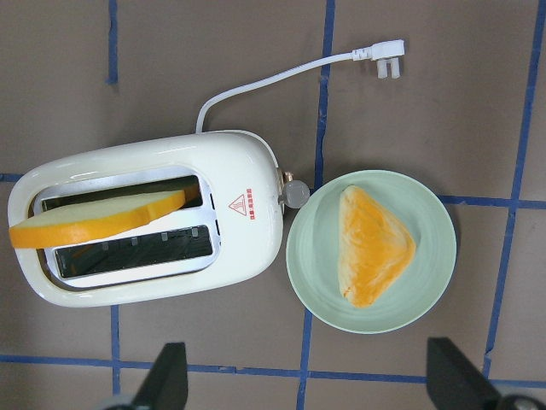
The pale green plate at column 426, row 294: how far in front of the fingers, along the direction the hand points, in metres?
0.32
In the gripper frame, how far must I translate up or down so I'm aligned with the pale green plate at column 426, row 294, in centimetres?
down: 9
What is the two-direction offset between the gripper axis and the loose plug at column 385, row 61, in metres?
right: 0.11, up: 0.18
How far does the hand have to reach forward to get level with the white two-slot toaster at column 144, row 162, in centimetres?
16
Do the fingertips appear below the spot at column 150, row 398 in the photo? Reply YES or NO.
NO
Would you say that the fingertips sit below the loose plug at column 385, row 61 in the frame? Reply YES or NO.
YES
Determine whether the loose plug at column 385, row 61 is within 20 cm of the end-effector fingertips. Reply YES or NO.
NO
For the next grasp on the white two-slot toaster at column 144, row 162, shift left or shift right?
left
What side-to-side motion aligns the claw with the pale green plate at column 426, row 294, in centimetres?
right: 17
